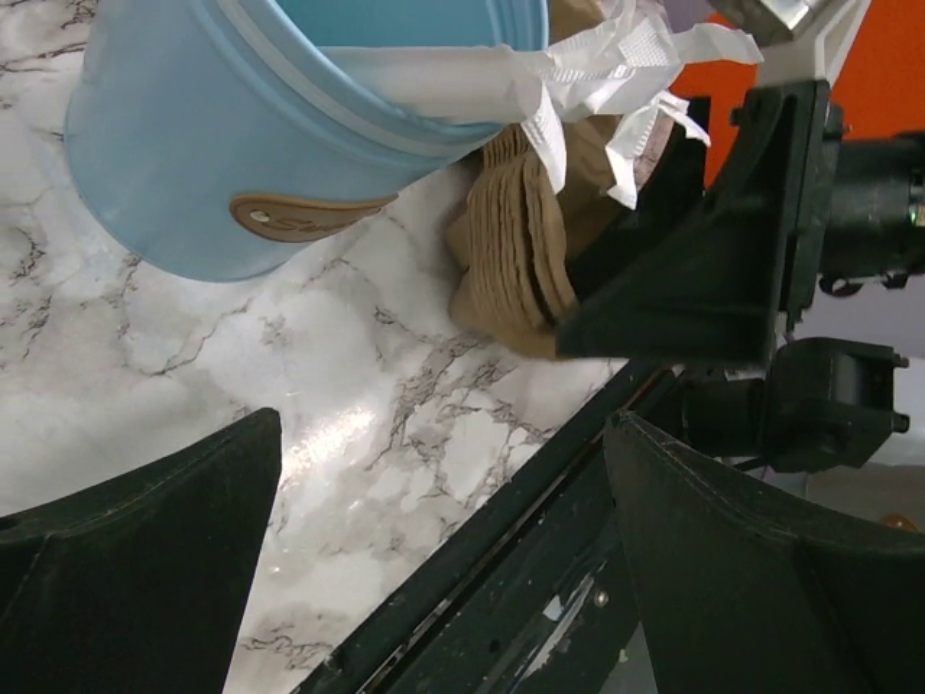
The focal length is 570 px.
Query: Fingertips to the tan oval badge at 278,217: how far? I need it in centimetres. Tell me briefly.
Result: The tan oval badge at 278,217 is 8.5 cm away.
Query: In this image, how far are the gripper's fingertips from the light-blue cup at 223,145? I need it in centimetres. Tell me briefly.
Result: The gap is 9.5 cm.
